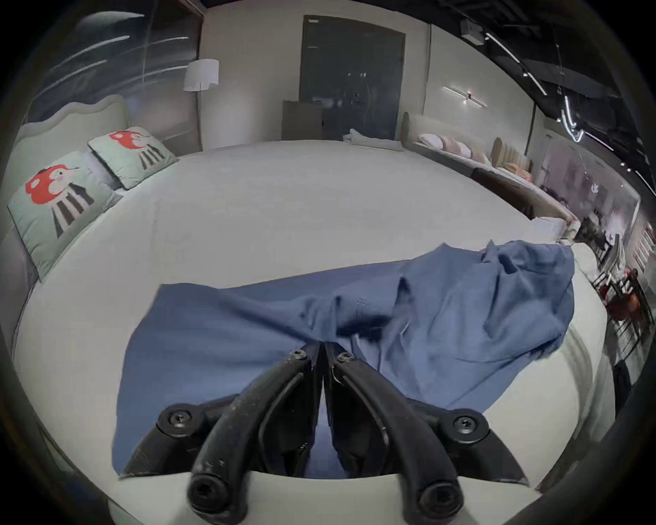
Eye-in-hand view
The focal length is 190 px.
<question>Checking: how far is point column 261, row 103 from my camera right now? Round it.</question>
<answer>Its depth is about 184 centimeters.</answer>
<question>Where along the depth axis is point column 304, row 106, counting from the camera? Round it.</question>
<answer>About 143 centimeters.</answer>
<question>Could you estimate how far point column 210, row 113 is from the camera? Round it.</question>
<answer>Point column 210, row 113 sits about 170 centimeters away.</answer>
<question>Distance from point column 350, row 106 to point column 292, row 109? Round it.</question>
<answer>They're about 120 centimeters apart.</answer>
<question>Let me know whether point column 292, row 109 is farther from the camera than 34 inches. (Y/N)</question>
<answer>Y.</answer>
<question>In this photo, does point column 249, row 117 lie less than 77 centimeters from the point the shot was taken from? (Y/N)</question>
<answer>N.</answer>
